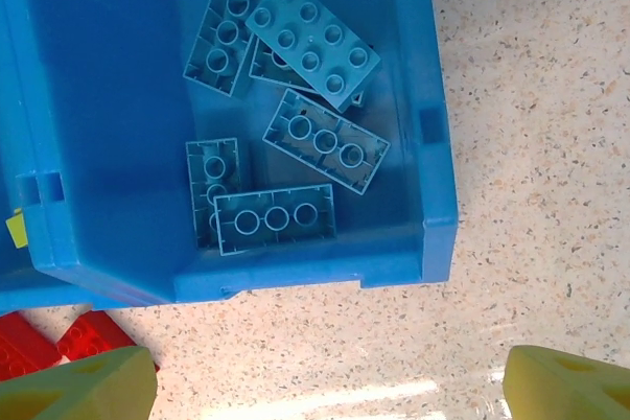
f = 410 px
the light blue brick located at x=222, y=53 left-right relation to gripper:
Left.
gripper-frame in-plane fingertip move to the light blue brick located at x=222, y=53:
Left: 6 centimeters, then up: 5 centimeters.
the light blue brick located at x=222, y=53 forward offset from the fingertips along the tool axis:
18 centimeters.
